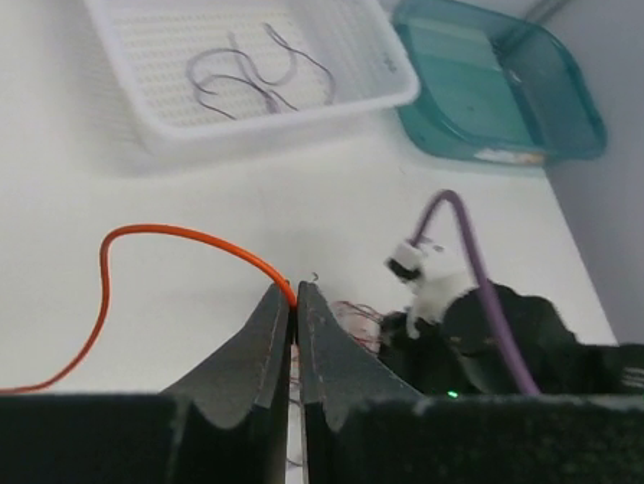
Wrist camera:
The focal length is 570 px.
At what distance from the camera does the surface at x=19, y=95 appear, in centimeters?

54.3 cm.

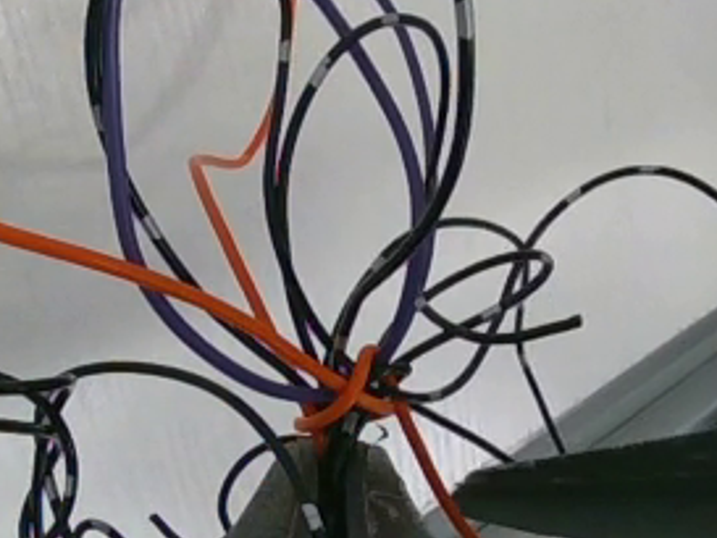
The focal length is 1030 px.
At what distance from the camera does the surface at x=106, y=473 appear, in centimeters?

22.2 cm.

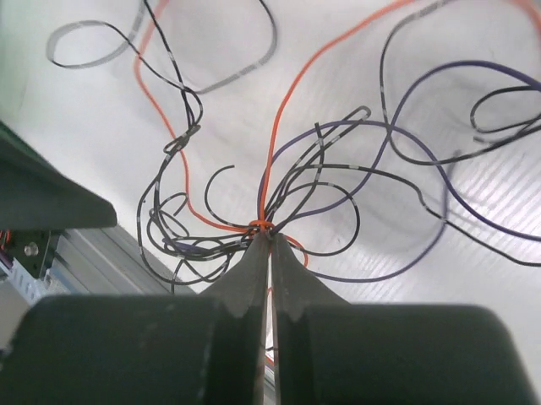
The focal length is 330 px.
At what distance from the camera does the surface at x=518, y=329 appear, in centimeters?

17.0 cm.

